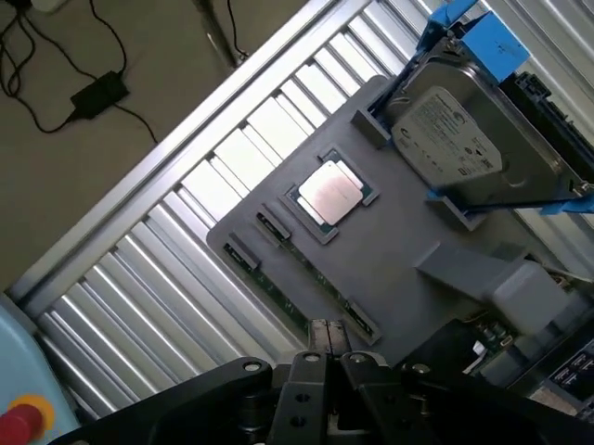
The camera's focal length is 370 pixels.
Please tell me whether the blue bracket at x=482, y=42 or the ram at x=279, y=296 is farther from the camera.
ram
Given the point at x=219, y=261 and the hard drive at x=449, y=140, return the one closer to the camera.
hard drive at x=449, y=140
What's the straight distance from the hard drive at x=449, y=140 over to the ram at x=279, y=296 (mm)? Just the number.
181
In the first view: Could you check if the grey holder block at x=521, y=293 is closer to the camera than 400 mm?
Yes
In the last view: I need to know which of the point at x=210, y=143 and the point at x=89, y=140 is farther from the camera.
point at x=89, y=140
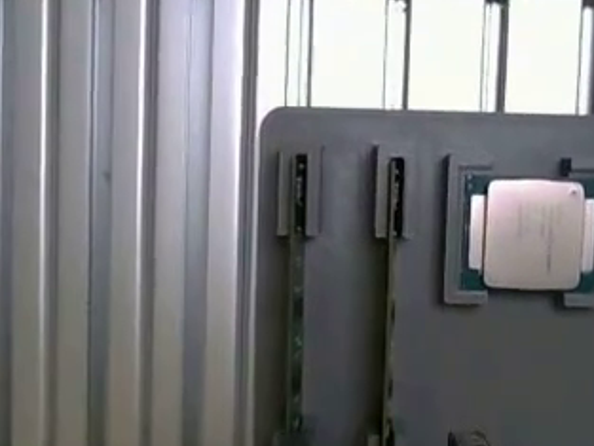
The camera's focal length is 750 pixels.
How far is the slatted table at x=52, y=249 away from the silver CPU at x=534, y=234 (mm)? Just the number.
193
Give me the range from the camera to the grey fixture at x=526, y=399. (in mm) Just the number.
300
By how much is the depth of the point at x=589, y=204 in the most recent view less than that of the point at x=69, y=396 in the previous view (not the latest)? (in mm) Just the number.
43
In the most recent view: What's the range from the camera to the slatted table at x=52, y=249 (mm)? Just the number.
309
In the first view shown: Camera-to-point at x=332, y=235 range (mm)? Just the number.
302
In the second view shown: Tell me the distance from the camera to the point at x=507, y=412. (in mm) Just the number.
300
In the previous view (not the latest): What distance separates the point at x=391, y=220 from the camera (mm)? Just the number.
311
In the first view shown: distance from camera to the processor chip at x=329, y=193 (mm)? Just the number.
297
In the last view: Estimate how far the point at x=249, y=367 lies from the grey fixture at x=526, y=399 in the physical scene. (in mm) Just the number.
114
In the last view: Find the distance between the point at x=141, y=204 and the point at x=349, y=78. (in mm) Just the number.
99
